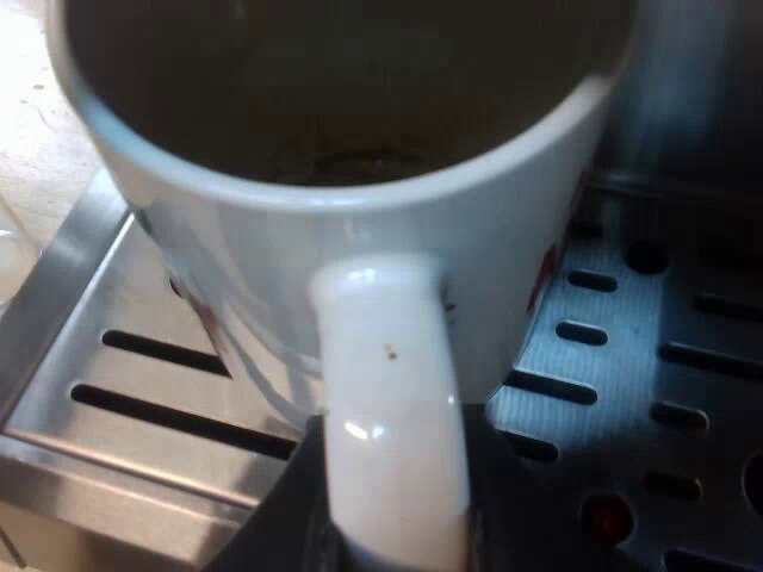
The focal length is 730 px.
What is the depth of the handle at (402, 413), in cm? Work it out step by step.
Physical size ≈ 1.6 cm
Opposite edges: (325, 420), (460, 409)
Size in pixels = √((460 − 325)² + (420 − 409)²) = 135 px
Depth = focal length × physical size / size in pixels = 730 × 1.6 / 135 = 8.7 cm
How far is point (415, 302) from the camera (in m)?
0.090
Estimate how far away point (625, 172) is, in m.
0.200
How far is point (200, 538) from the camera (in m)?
0.161
